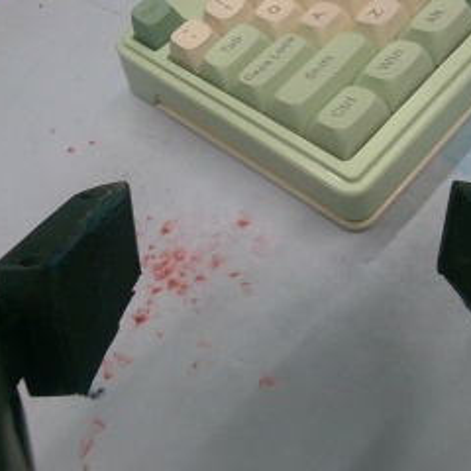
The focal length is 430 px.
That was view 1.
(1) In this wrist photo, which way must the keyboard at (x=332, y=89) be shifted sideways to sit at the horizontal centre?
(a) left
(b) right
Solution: (a)
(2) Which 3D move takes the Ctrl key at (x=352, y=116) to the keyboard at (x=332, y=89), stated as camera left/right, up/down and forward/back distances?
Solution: 0.4cm to the left, 1.2cm up, 1.1cm forward
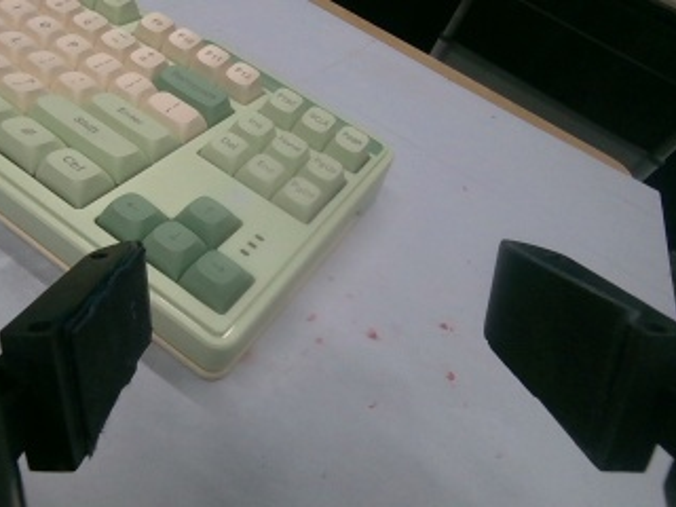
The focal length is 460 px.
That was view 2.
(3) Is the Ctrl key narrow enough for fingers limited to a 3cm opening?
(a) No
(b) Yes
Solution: (b)
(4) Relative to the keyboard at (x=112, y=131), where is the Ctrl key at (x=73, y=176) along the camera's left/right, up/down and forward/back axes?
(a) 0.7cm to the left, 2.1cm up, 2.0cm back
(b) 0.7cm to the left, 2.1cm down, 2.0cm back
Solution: (b)
